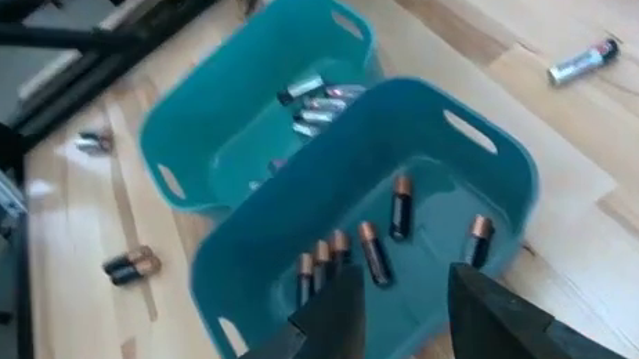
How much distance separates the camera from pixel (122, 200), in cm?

Roughly 51.2 centimeters.

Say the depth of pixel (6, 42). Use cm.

Roughly 56.9 centimeters.

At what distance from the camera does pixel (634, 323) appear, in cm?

Around 23.4 centimeters.

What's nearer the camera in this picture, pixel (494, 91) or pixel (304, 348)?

The nearer one is pixel (304, 348).

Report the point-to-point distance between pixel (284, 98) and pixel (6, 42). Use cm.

About 36.0 centimeters apart.

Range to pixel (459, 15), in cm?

Estimated at 41.9 centimeters.

